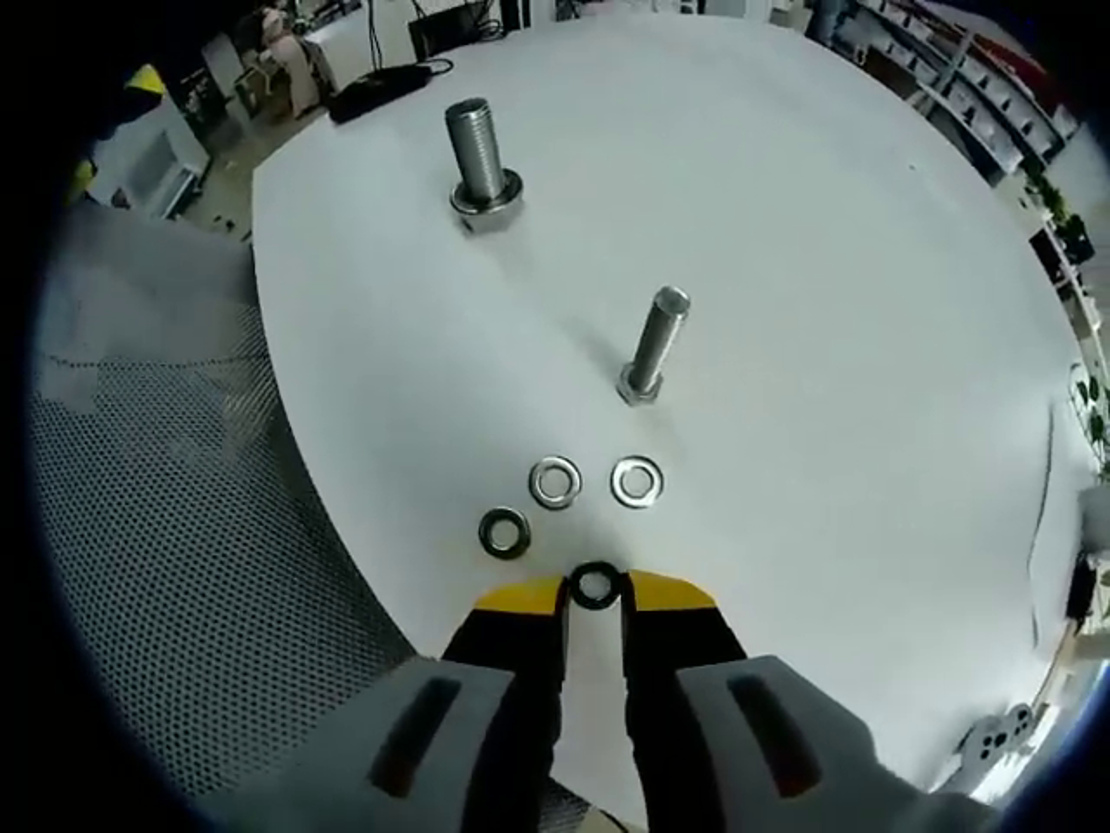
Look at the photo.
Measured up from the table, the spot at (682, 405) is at 0.0 centimetres.
